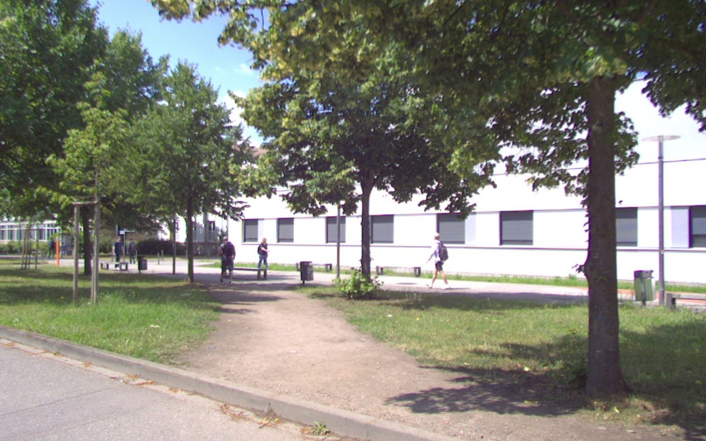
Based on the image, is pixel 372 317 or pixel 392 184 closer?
pixel 372 317

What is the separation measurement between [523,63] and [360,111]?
8970 millimetres

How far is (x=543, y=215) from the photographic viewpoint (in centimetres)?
2455

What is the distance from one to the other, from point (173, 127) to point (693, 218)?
18378 millimetres

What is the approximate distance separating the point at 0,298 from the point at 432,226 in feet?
64.6

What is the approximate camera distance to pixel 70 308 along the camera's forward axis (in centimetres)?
1014

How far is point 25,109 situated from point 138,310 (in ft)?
16.7

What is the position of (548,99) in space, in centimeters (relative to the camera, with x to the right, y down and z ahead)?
(211, -127, 635)

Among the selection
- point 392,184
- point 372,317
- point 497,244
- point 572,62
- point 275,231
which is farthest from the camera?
point 275,231

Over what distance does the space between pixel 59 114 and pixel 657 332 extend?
39.6ft

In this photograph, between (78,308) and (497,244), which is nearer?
(78,308)

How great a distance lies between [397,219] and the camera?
95.7 ft

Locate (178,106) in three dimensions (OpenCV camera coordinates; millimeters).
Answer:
(-5753, -3664, 18512)

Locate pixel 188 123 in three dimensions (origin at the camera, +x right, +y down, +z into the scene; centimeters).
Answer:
(-515, -295, 1758)

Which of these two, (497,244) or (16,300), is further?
(497,244)

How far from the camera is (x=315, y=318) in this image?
1037 cm

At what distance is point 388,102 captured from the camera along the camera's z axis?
12.9 m

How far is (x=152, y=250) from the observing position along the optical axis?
181 feet

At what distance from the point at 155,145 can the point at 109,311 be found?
8.62 meters

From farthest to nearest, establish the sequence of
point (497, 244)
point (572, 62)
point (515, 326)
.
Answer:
point (497, 244) → point (515, 326) → point (572, 62)

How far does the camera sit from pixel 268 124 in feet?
47.4

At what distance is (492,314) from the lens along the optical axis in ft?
36.5

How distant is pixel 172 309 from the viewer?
997 centimetres
